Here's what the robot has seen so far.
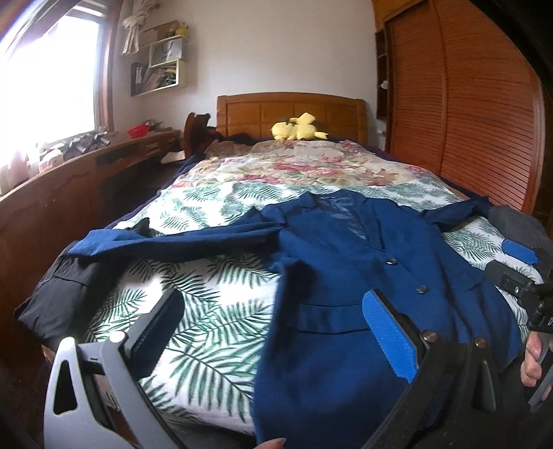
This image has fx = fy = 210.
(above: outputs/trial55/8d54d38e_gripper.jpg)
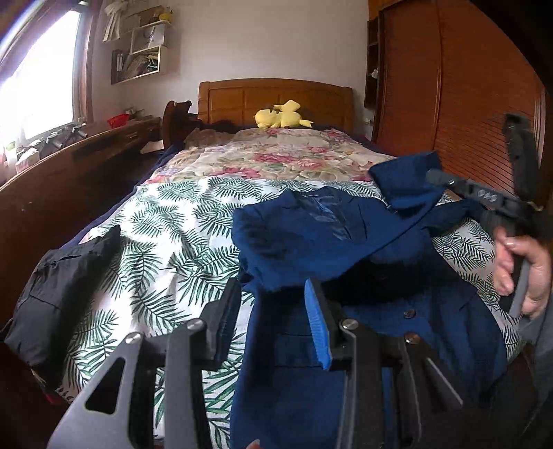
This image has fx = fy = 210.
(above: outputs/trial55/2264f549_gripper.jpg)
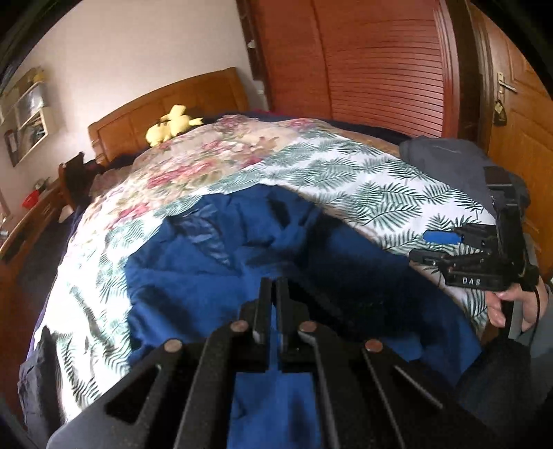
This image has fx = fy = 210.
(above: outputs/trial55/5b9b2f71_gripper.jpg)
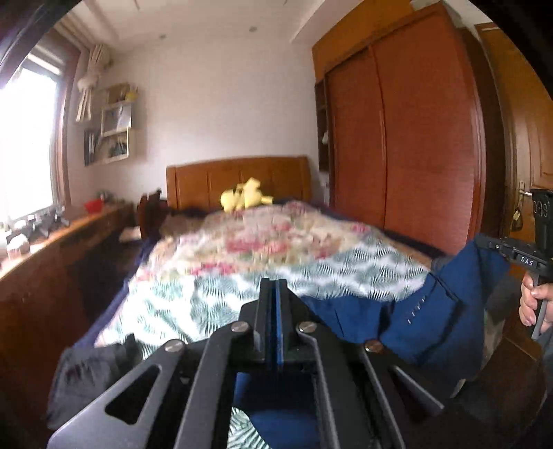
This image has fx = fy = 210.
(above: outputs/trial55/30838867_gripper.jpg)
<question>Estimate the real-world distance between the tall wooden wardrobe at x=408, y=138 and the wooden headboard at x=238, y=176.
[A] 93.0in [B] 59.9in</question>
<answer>[B]</answer>
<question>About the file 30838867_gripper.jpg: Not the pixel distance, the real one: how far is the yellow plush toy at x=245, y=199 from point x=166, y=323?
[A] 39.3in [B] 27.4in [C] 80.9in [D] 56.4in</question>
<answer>[D]</answer>
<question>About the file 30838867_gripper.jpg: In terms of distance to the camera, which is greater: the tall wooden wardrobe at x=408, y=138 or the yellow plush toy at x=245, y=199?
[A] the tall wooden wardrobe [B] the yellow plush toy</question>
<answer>[B]</answer>
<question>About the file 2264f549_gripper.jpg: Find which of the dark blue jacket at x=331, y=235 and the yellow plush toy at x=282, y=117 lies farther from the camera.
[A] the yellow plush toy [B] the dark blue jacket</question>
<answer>[A]</answer>
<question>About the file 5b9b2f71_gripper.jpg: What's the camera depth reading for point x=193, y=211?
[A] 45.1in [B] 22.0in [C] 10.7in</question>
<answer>[B]</answer>
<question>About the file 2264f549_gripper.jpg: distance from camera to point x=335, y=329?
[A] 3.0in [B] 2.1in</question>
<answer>[A]</answer>
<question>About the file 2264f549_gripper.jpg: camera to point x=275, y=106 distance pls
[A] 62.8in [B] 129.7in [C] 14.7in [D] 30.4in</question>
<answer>[A]</answer>
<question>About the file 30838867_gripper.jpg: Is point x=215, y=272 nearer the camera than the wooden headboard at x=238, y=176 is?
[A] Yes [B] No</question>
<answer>[A]</answer>
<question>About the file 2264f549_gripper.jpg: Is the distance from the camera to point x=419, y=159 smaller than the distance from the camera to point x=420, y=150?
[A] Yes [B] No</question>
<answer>[A]</answer>
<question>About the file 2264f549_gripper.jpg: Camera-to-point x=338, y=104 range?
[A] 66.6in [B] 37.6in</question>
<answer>[A]</answer>
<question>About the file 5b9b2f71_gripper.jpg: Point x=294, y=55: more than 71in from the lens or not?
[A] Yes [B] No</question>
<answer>[B]</answer>
